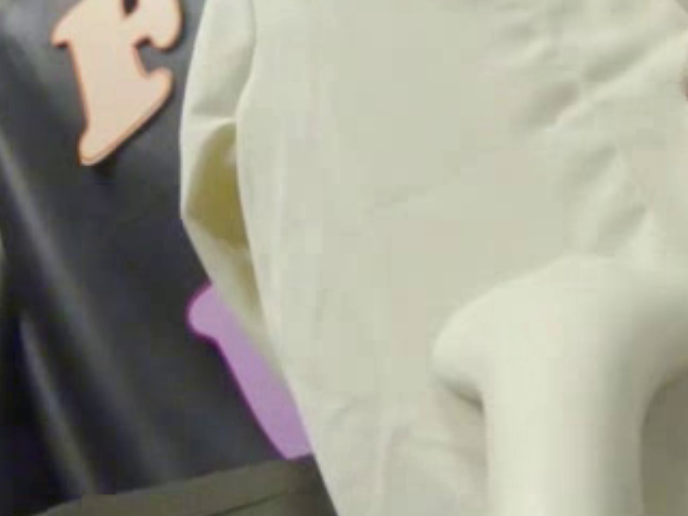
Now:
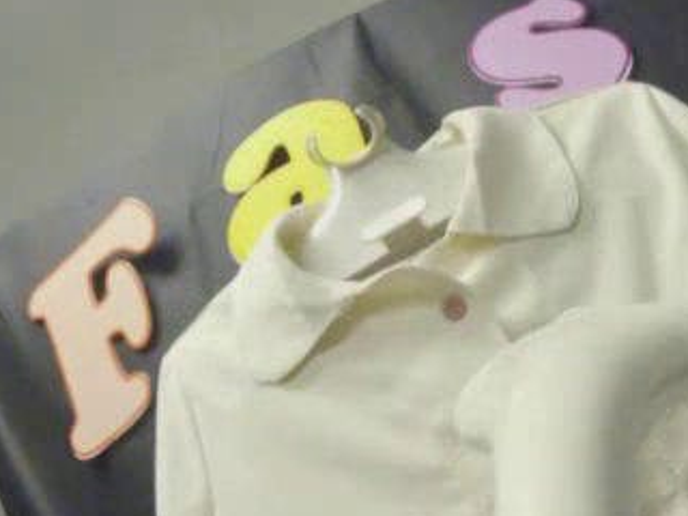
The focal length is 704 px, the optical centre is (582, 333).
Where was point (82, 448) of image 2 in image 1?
[90, 152]
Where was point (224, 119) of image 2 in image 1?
out of view
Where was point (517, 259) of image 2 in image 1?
out of view
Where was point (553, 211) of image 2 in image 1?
out of view
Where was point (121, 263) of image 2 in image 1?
out of view
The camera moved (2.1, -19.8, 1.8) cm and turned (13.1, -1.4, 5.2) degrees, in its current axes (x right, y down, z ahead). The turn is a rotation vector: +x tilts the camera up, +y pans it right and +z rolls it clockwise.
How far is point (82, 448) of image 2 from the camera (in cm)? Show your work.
Same point in image 1: (90, 152)
Lens distortion: too large to triangulate
Estimated depth ≈ 73.2 cm
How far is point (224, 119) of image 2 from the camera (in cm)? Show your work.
Same point in image 1: out of view, so can't triangulate
Estimated depth ≈ 91.2 cm
